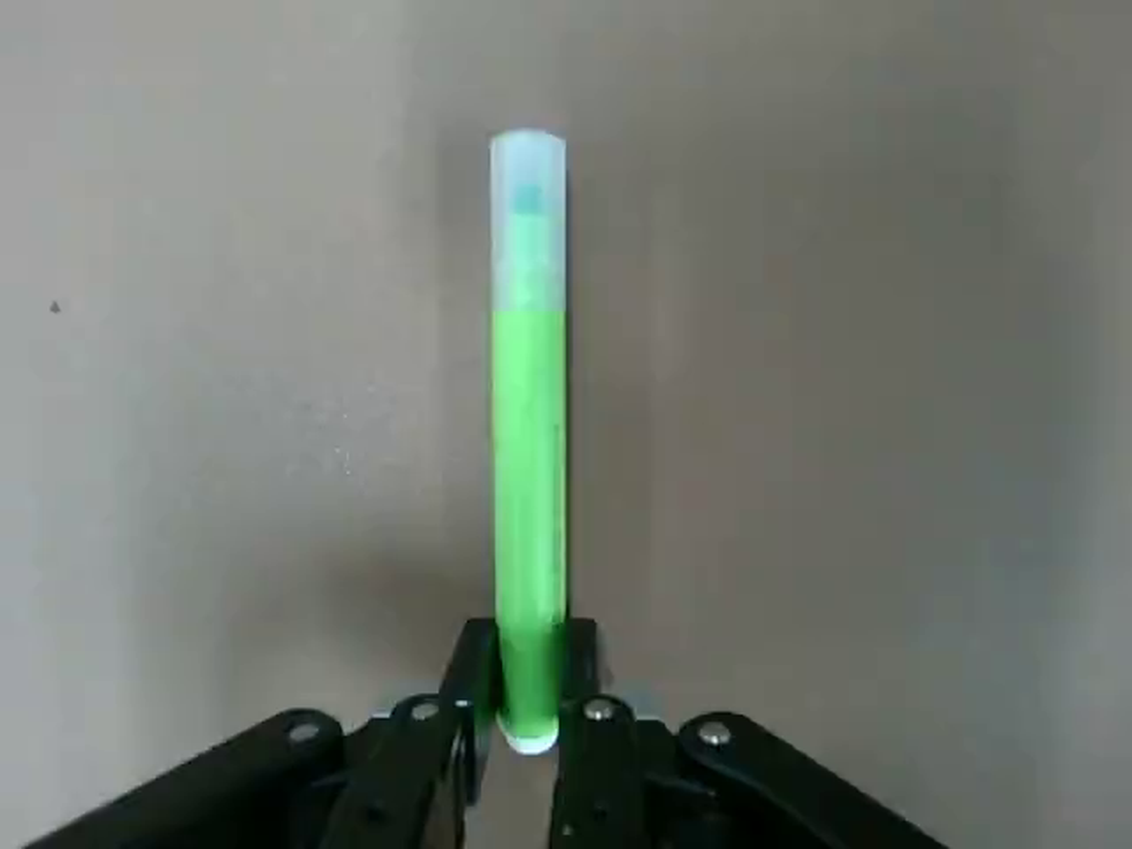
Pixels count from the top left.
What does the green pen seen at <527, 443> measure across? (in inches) Approx. 0.6 inches.
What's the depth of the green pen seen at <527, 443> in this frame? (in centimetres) Approx. 13.8 centimetres.
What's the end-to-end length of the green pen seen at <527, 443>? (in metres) Approx. 0.127 metres.
